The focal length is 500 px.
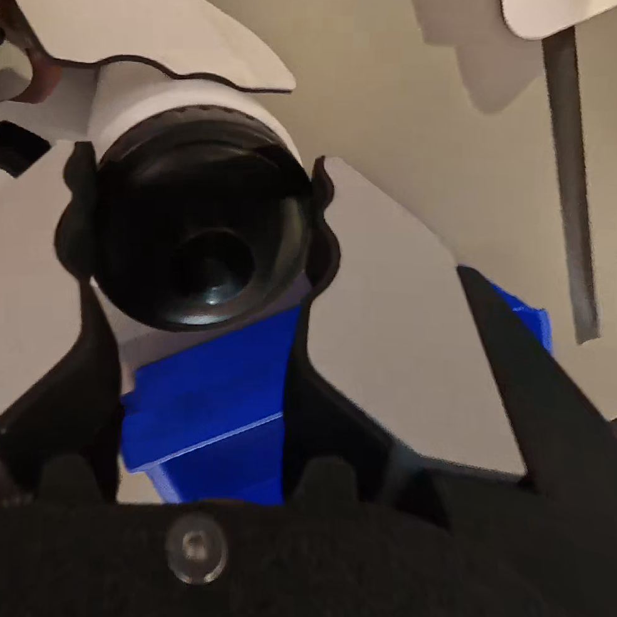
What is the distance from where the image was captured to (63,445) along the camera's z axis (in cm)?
7.0

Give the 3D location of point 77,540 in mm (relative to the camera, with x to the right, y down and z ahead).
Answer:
(-23, 22, 52)

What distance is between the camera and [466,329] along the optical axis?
8.7 centimetres

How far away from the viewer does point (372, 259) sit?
0.10m

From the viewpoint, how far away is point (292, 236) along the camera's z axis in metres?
0.13

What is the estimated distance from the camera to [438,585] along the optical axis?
57 mm

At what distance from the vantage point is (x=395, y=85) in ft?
1.12

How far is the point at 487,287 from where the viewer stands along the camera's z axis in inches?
3.73

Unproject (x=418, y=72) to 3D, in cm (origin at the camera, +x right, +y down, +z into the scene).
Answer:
(7.4, -16.4, 34.1)

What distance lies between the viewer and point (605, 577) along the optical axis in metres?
0.07

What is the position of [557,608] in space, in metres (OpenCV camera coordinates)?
(0.022, 0.027, 0.062)

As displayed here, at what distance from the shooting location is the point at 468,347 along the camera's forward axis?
84 mm
